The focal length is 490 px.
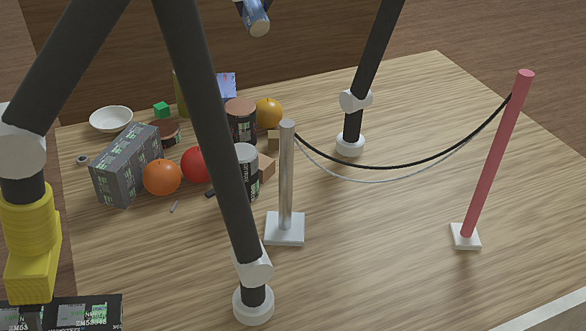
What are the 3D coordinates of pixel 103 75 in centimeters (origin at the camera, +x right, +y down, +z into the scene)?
(-58.7, -28.1, 153.9)

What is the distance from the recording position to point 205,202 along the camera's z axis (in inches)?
41.46

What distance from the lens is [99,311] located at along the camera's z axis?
69.4 centimetres

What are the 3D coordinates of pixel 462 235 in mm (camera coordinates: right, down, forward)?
(336, 138, 975)

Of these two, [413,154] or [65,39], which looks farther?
[413,154]

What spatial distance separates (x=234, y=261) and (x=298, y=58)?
3.846ft

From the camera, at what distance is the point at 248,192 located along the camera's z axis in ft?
3.364

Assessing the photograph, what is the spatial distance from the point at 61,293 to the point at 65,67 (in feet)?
5.347

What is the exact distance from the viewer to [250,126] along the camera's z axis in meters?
1.146

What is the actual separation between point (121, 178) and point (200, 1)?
75.4cm

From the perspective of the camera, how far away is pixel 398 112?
52.44 inches

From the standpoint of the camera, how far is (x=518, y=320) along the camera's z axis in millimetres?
715

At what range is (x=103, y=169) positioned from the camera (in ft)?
3.178

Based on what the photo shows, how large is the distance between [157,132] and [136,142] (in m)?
0.060

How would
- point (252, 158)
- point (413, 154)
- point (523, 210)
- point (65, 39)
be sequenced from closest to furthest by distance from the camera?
point (65, 39) < point (252, 158) < point (523, 210) < point (413, 154)

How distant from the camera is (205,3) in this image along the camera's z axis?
5.030ft

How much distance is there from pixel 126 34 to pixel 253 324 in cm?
103.3

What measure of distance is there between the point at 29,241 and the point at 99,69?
3.573ft

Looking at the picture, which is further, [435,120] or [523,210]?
[435,120]

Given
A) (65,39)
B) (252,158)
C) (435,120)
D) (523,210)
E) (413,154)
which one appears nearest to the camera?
(65,39)

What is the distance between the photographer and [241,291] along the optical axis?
2.651 feet

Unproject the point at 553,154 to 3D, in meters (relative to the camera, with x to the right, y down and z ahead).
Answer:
(0.641, -0.028, 1.211)
